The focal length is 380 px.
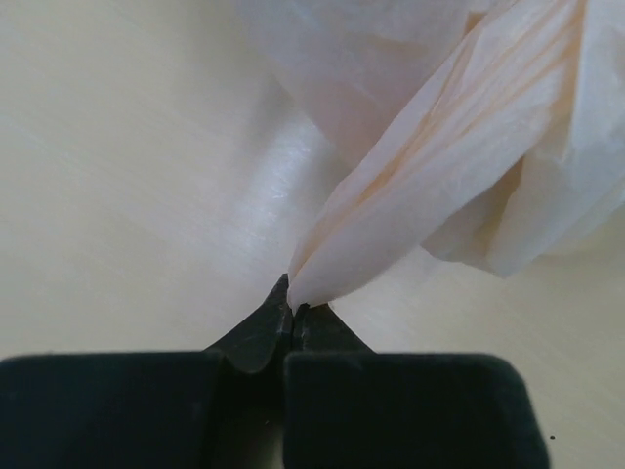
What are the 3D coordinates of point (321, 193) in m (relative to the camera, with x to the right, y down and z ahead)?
(0.003, -0.023, 0.195)

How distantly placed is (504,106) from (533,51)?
18mm

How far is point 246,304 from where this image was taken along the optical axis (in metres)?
0.218

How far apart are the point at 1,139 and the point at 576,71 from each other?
10.22 inches

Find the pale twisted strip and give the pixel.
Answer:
(429, 176)

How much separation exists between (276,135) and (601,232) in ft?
0.553

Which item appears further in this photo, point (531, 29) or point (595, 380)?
point (595, 380)

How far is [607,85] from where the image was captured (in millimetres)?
110

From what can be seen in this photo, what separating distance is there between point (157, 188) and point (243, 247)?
55 mm

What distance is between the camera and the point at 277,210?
20.0 centimetres

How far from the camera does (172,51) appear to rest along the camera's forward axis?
0.592ft

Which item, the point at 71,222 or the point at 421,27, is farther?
the point at 71,222

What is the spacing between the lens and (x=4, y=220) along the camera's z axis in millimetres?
216

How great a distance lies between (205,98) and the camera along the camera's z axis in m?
0.186

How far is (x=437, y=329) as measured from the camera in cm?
21.3

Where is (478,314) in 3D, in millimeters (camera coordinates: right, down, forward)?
(89, 41, 208)

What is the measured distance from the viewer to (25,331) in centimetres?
23.8
